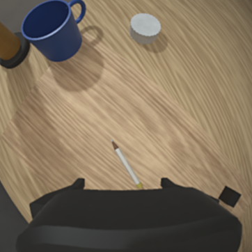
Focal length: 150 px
- L/R of the pencil near [126, 165] w.r.t. gripper: right
- axial distance tip to the pencil near [126, 165]: 11.2cm
- the cap near [144, 28] side relative to gripper (left/right): right
